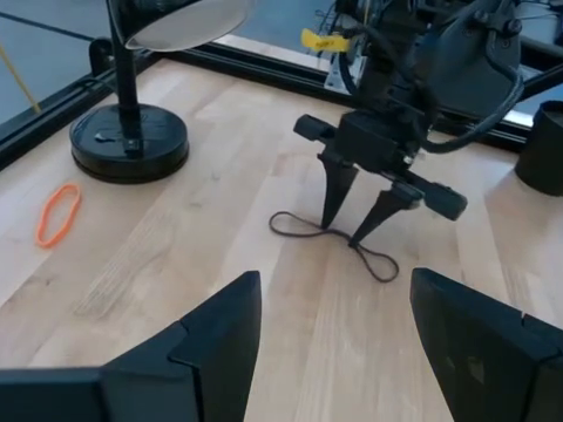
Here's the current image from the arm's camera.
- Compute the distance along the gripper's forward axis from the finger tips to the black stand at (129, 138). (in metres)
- approximately 0.321 metres
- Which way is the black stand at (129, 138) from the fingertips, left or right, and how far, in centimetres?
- 19.7 centimetres to the left
